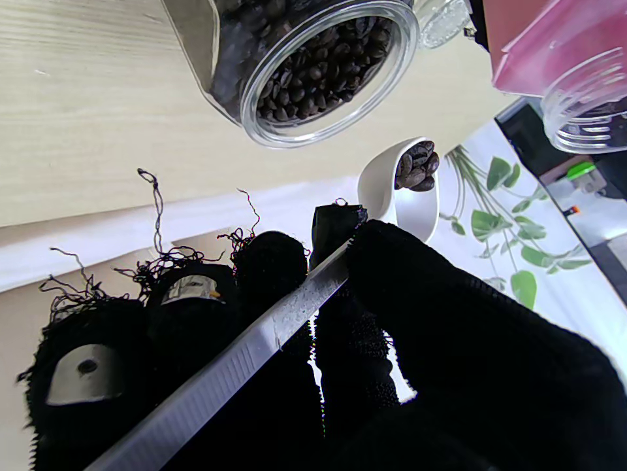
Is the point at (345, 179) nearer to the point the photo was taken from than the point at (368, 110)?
no

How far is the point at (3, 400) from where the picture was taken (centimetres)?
29.3 cm

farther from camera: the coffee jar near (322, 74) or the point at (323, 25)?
the coffee jar near (322, 74)

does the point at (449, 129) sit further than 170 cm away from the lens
no

